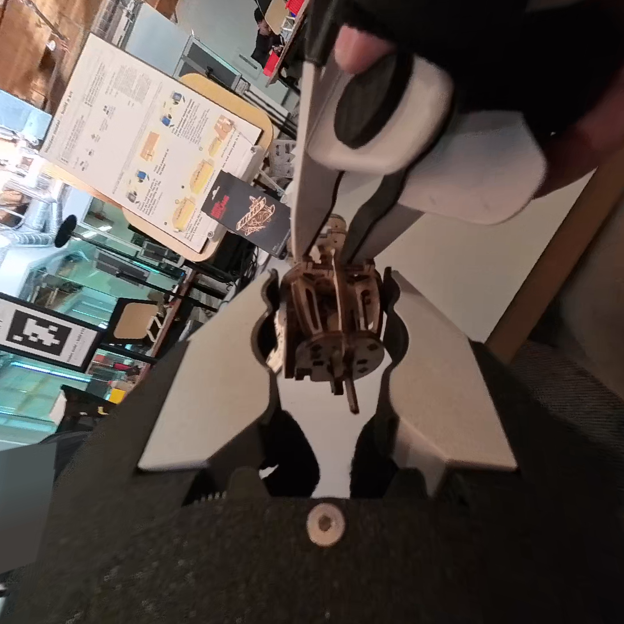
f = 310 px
Operator: How far does the surface at (x=93, y=22) lie from the point of view of this shot?
Robot: The distance between the lens and the surface at (x=93, y=22) is 4425 millimetres.
Operator: Compare the depth of the surface at (x=417, y=58) and the surface at (x=431, y=568). Which is farther?
Robot: Comparing the surface at (x=431, y=568) and the surface at (x=417, y=58), the more distant object is the surface at (x=417, y=58).
Operator: Is distance camera to the surface at (x=300, y=160) smaller than 50 millimetres? True or false?
Robot: false
Operator: Please compare the surface at (x=114, y=465) and the surface at (x=169, y=336) and say which is nearer to the camera.
Robot: The nearer to the camera, of the surface at (x=114, y=465) and the surface at (x=169, y=336), is the surface at (x=114, y=465).
Operator: please estimate depth for the surface at (x=404, y=299)
Robot: The surface at (x=404, y=299) lies at roughly 111 millimetres from the camera.
Operator: The surface at (x=417, y=58) to the surface at (x=93, y=22), how far?
Robot: In the real scene, the surface at (x=417, y=58) and the surface at (x=93, y=22) are separated by 6600 millimetres, point to point.
